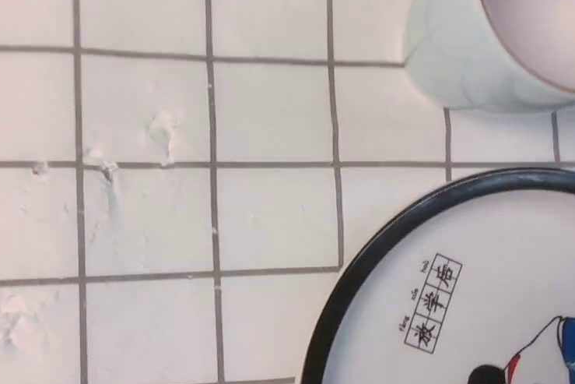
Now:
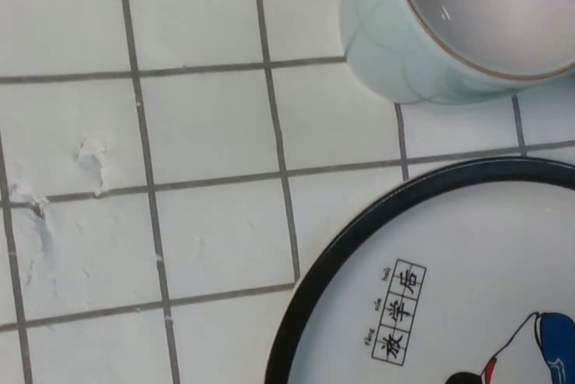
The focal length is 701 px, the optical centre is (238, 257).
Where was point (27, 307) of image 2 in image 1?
[89, 263]
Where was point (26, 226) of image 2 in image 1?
[96, 187]
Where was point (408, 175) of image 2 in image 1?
[451, 177]
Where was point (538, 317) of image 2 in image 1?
[561, 321]
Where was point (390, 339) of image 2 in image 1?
[423, 327]
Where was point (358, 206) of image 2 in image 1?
[402, 202]
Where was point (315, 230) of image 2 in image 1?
[360, 218]
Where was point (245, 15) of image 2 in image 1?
[313, 13]
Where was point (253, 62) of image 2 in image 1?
[318, 59]
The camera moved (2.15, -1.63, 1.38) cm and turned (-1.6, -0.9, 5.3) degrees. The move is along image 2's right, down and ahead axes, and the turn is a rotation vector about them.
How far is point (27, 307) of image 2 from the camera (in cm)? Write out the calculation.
Same point in image 1: (89, 263)
Lens distortion: small
With the camera's turn undone = (89, 263) rotated by (1.6, 0.9, -5.3) degrees = (101, 257)
Disparity in x = 101 − 27 = 74 px
Pixels from centre = 101 − 238 = -137 px
Depth = (focal length × move right − pixels from centre × move ahead) / disparity = (701 × 2.15 − (-137) × 1.38) / 74 = (1507.15 − (-189.06)) / 74 = 1696.21 / 74 = 22.9 cm
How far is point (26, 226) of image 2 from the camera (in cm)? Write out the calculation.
Same point in image 1: (96, 187)
Lens distortion: small
With the camera's turn undone = (96, 187) rotated by (1.6, 0.9, -5.3) degrees = (100, 180)
Disparity in x = 100 − 26 = 74 px
Pixels from centre = 100 − 238 = -138 px
Depth = (focal length × move right − pixels from centre × move ahead) / disparity = (701 × 2.15 − (-138) × 1.38) / 74 = (1507.15 − (-190.44)) / 74 = 1697.59 / 74 = 22.9 cm
